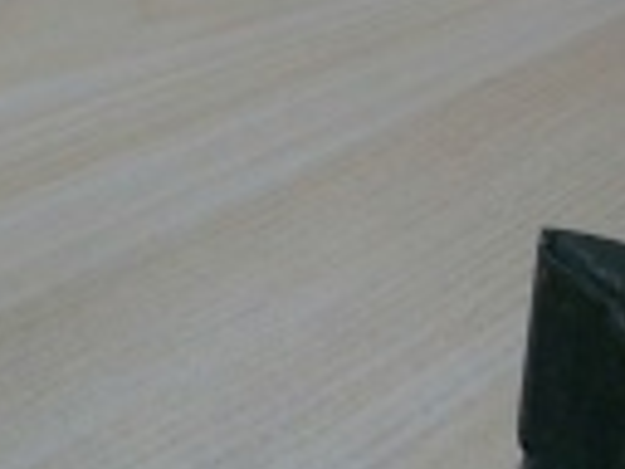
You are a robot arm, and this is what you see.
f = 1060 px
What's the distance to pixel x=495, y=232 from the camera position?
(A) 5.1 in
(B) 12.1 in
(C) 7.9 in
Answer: C
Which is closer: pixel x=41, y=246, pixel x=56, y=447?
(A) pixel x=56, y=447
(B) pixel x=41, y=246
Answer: A
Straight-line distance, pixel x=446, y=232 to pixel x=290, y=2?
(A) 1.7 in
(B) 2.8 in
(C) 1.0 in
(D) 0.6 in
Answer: B
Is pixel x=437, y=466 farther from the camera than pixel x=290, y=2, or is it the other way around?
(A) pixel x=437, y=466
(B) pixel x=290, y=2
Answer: B
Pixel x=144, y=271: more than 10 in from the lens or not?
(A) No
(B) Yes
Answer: A
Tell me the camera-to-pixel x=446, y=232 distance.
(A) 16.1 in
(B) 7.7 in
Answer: B
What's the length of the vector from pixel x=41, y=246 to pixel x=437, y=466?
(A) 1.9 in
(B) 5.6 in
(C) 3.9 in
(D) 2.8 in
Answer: D
